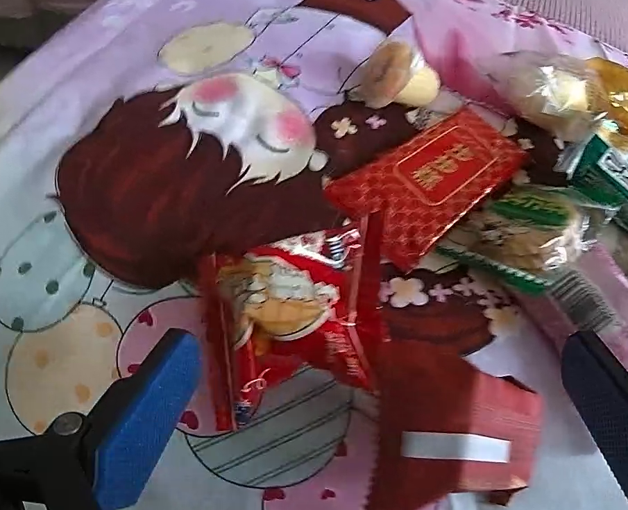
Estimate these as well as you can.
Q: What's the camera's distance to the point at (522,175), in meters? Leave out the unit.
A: 0.228
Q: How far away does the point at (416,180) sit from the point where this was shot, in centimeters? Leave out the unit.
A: 21.2
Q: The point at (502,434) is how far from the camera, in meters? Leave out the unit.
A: 0.125
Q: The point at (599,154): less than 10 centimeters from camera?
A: No
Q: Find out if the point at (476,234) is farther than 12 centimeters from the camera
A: Yes
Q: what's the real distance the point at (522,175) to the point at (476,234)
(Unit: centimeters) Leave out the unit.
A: 6.6
